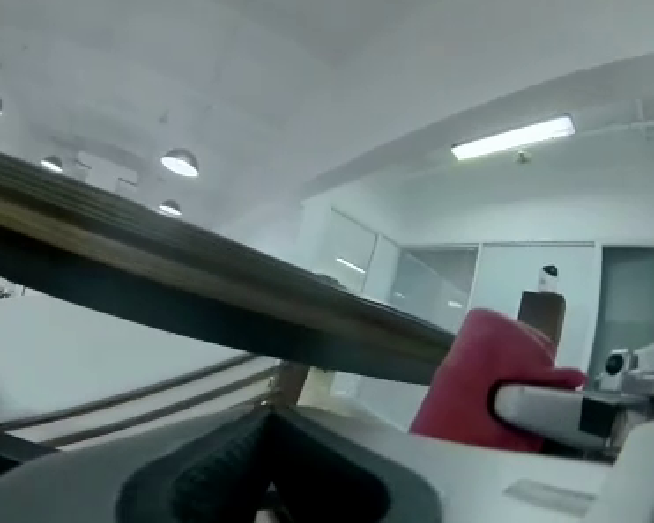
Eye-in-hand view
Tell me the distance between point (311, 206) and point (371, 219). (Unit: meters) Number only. 0.94
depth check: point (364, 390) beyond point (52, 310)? Yes.
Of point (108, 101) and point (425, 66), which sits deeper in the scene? point (108, 101)
